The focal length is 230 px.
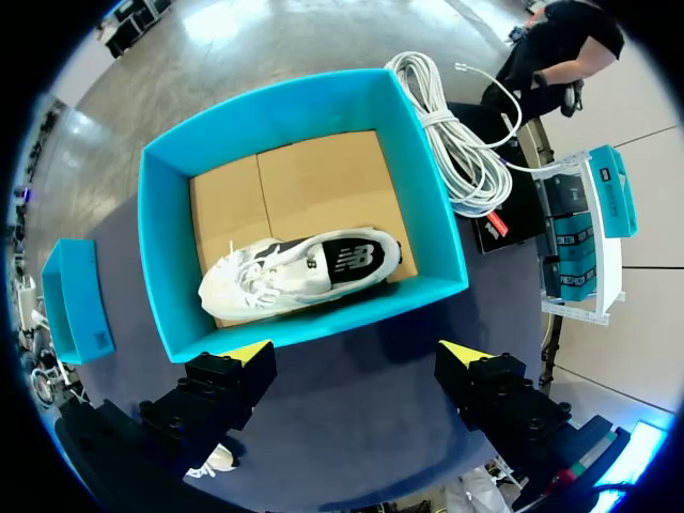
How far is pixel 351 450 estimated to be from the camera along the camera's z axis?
0.35 m

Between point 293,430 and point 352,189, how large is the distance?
18.19 inches

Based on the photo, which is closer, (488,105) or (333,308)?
(333,308)

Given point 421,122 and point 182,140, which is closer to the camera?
point 182,140

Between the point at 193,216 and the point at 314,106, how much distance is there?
0.898ft

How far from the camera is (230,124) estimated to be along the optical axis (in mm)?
233

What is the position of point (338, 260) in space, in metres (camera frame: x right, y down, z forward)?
(-0.025, -0.004, 0.302)

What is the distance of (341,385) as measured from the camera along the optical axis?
350 millimetres

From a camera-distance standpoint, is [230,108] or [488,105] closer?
[230,108]

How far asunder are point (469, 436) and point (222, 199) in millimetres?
744

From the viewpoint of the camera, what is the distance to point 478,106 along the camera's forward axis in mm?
366

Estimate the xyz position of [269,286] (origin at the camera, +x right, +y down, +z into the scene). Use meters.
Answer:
(-0.102, 0.028, 0.249)

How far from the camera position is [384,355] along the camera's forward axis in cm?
35.8

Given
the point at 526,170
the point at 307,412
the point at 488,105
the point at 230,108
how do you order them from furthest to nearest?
the point at 488,105 > the point at 307,412 > the point at 526,170 > the point at 230,108

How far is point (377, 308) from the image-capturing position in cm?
23.1

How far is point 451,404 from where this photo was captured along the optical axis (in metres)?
0.37

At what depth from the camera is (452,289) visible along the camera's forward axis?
22.6 cm

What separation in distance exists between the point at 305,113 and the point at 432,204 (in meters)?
0.22

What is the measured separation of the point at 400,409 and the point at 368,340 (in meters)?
0.17

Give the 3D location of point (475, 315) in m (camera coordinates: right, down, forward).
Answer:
(0.224, 0.100, 0.377)

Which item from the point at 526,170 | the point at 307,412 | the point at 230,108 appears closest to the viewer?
the point at 230,108

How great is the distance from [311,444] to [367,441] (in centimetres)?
11.4

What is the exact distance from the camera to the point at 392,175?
1.133 ft
